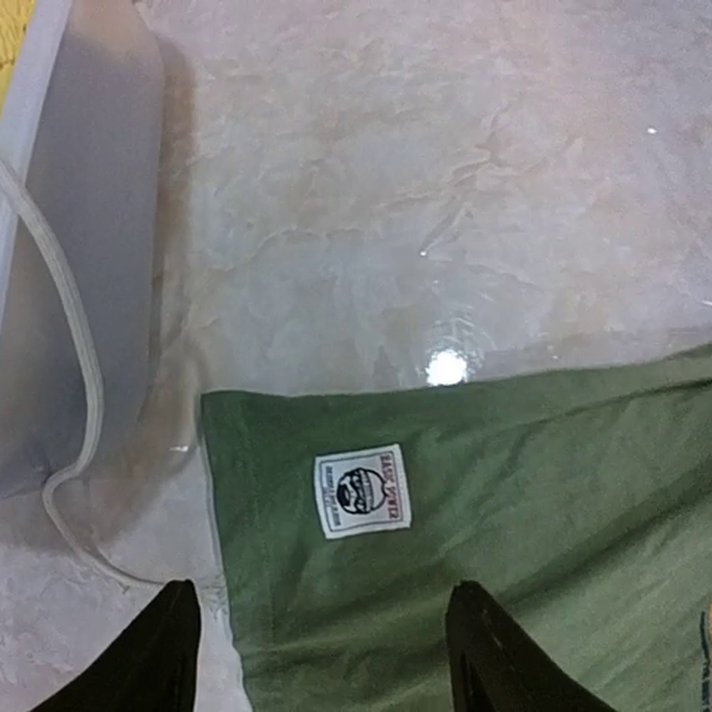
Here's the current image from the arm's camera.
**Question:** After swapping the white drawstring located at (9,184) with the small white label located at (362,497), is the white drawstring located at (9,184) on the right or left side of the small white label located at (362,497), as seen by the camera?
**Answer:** Right.

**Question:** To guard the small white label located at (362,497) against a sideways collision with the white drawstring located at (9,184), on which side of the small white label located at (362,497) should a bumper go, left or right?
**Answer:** Left.

